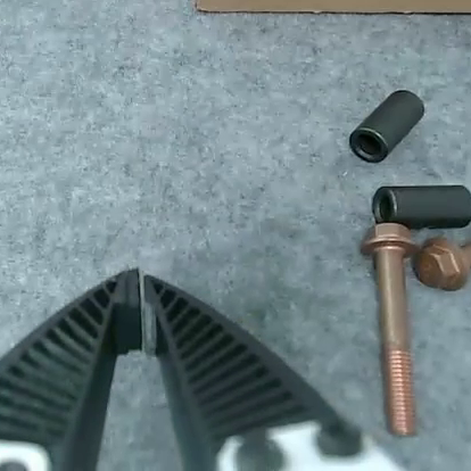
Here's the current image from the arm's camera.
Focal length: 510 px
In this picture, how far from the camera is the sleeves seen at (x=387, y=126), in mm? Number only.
222
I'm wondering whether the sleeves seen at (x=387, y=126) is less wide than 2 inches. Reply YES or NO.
YES
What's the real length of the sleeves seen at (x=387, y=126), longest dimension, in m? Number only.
0.038
